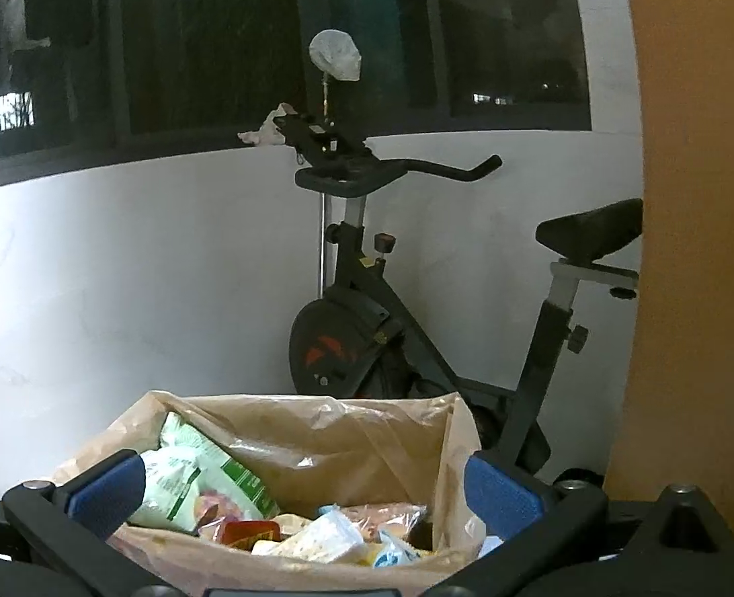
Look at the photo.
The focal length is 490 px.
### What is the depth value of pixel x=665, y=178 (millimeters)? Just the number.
467

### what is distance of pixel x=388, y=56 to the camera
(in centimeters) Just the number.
158.6

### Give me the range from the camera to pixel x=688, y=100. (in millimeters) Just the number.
421

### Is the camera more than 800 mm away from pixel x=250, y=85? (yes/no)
yes

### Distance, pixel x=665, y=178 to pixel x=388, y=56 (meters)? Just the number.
1.338

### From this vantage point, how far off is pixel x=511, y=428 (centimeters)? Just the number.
107.8

